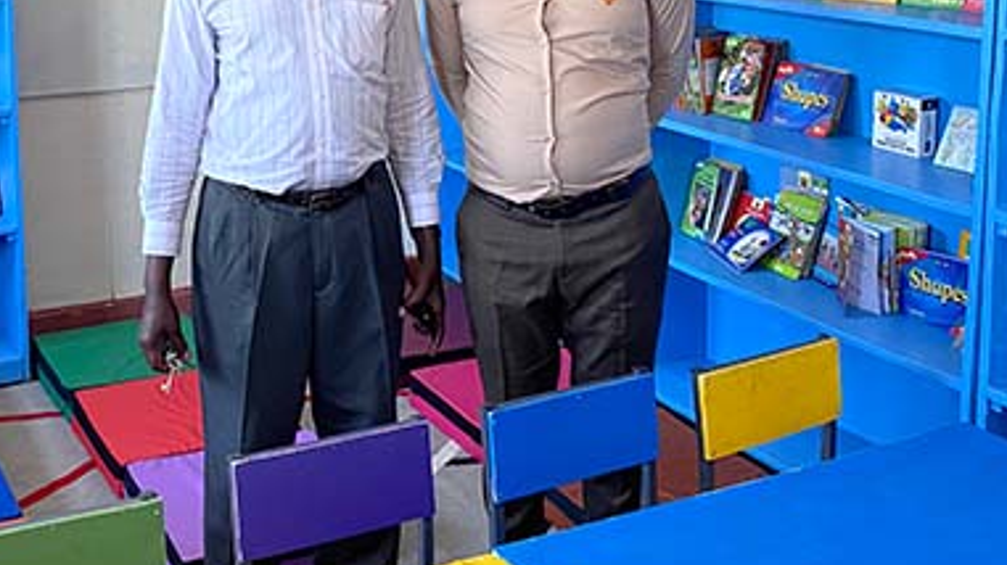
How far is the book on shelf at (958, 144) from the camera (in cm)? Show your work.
Endpoints: (966, 105), (953, 171)
True size ≈ 15.3 cm
Size in the image = √((966 - 953)² + (171 - 105)²) = 67 px
Focal length ≈ 1370 px
Depth = focal length × true size / size in the image = 1370 × 15.3 / 67 = 312.9 cm
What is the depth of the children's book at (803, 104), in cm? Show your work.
Endpoints: (769, 88), (845, 107)
True size ≈ 20.1 cm
Size in the image = √((845 - 769)² + (107 - 88)²) = 78 px
Depth = focal length × true size / size in the image = 1370 × 20.1 / 78 = 353.0 cm
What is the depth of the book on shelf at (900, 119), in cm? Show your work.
Endpoints: (904, 91), (904, 156)
True size ≈ 15.4 cm
Size in the image = 156 - 91 = 65 px
Depth = focal length × true size / size in the image = 1370 × 15.4 / 65 = 324.6 cm
